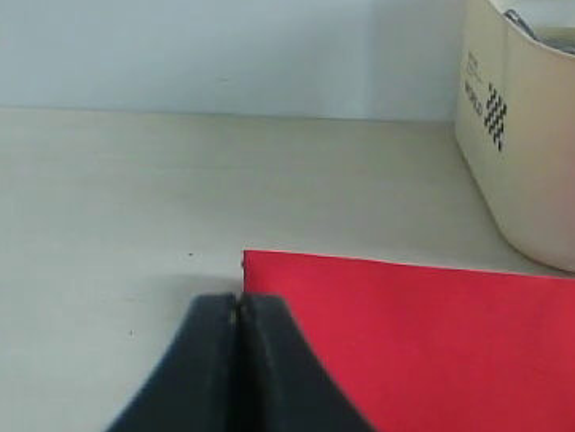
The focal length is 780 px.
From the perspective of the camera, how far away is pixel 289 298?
17.61 inches

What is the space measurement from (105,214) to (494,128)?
0.895 ft

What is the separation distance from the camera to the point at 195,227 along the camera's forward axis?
0.53 metres

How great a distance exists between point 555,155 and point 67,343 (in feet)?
0.99

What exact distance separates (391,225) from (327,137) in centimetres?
13.7

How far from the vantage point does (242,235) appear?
52.8cm

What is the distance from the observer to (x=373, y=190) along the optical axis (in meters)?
0.59

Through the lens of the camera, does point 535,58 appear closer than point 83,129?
Yes

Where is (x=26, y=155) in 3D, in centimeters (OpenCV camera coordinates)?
(-20.5, -4.7, 60.4)

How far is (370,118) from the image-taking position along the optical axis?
693 millimetres

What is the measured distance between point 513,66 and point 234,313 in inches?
16.79

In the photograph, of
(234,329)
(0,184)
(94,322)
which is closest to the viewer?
(234,329)

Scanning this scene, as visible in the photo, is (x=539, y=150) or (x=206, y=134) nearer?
(x=539, y=150)

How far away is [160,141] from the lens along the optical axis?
2.088ft

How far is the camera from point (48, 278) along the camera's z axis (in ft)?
1.56

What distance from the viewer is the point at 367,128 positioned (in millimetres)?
678

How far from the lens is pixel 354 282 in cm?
46.0

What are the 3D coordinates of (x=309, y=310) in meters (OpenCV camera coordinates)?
(0.012, 0.051, 0.439)

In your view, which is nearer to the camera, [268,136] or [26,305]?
[26,305]

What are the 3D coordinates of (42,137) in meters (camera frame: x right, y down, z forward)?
(-0.201, -0.064, 0.631)

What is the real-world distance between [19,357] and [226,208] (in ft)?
0.61

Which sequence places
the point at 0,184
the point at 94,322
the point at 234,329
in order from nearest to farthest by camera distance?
1. the point at 234,329
2. the point at 94,322
3. the point at 0,184
